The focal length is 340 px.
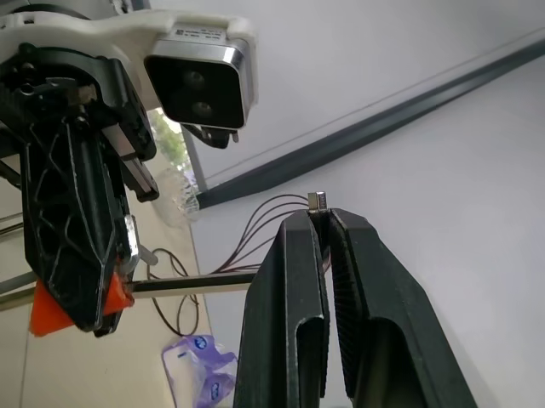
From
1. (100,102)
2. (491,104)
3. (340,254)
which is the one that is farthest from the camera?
(491,104)

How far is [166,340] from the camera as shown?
49.9 cm

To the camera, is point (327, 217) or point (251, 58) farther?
point (251, 58)

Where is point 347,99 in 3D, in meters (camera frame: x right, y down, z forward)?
(0.219, -0.291, 0.924)

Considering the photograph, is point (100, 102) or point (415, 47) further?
point (415, 47)

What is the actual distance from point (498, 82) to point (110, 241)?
1067 millimetres

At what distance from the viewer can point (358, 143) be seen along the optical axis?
2.926 feet

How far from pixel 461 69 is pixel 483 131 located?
0.195 meters

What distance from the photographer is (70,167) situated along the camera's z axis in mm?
101

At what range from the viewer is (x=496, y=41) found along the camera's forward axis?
903mm

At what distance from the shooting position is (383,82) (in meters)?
0.920

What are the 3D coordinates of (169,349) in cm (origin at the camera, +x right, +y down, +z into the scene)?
(-13.7, 20.2, 45.9)

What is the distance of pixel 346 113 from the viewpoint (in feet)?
3.007

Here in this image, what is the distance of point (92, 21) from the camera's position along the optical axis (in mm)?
124

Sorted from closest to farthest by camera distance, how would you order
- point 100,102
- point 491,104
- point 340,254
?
point 340,254 < point 100,102 < point 491,104

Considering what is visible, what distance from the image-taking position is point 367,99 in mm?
916

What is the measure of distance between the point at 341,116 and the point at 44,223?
0.898 meters

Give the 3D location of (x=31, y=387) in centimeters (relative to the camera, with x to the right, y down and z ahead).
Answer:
(-19.0, 14.7, 26.3)

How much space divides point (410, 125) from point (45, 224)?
3.034ft

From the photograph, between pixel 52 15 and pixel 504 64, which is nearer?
pixel 52 15

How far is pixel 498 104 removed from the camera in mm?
856

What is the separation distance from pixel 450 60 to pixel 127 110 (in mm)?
1029

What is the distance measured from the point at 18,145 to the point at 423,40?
3.491ft
